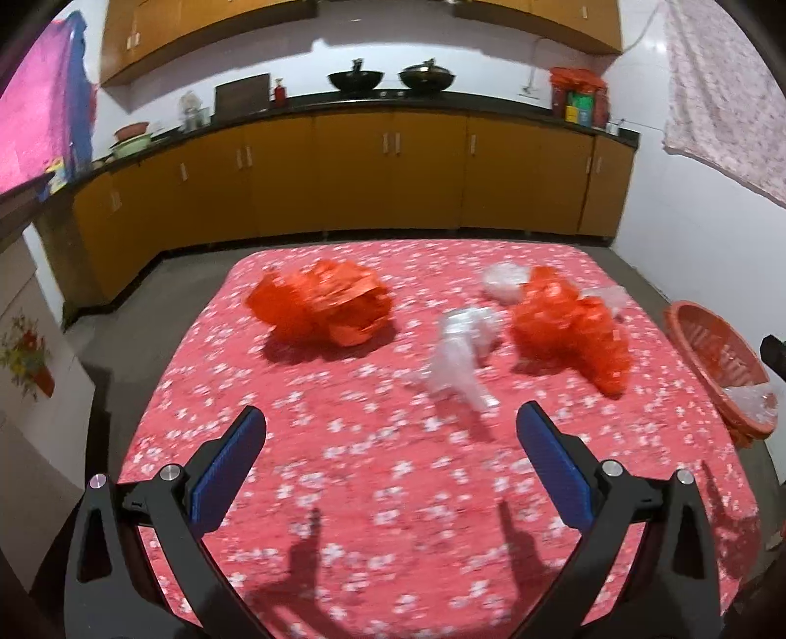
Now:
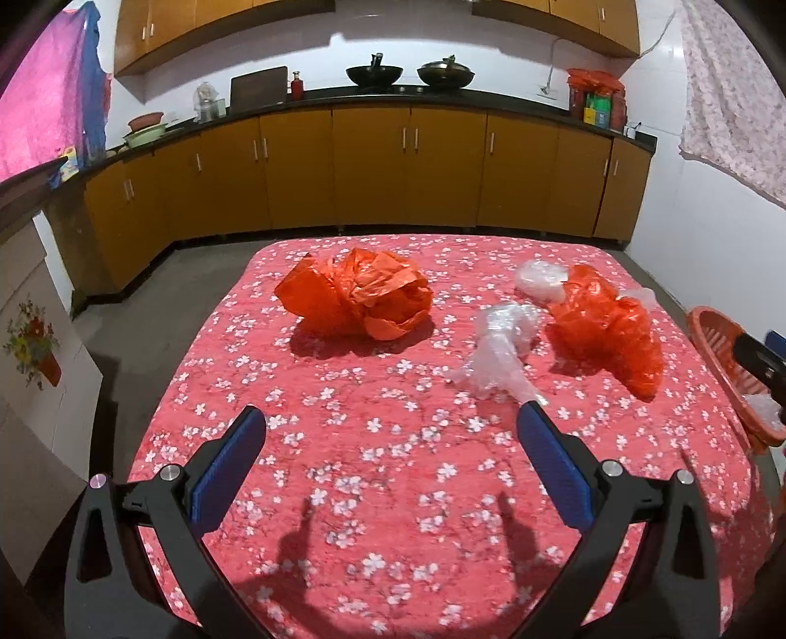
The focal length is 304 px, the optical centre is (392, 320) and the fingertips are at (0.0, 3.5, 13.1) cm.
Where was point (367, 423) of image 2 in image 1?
[330, 424]
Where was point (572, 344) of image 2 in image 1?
[536, 344]
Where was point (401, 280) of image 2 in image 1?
[360, 288]
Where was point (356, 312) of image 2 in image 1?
[321, 320]
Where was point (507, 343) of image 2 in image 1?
[462, 346]
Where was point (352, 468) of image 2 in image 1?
[315, 465]
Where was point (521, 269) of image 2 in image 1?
[488, 271]
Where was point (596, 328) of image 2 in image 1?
[554, 328]
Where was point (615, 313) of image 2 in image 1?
[576, 313]
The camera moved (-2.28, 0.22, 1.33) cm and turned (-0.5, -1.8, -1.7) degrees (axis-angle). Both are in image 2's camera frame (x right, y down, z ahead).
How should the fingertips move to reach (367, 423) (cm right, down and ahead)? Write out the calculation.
Match in image 1: (330, 424)
Lens distortion: too large to triangulate
Estimated depth ~ 18.6 cm
Right of the camera ~ -1.6 cm
Down from the camera ~ 6.7 cm
From the fingertips = (right, down, depth) - fingertips = (-1.6, 6.7, 18.6) - (0.0, 3.5, 13.1) = (-1.6, 3.2, 5.5) cm
Between the fingers? no
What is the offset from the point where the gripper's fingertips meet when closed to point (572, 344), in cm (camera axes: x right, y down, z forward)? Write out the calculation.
Match in image 1: (536, 344)
Lens distortion: too large to triangulate
Estimated depth ~ 21.7 cm
Right of the camera ~ 14.7 cm
Down from the camera ~ 2.0 cm
From the fingertips = (right, down, depth) - fingertips = (14.7, 2.0, 21.7) - (0.0, 3.5, 13.1) = (14.7, -1.5, 8.6) cm
Between the fingers? no
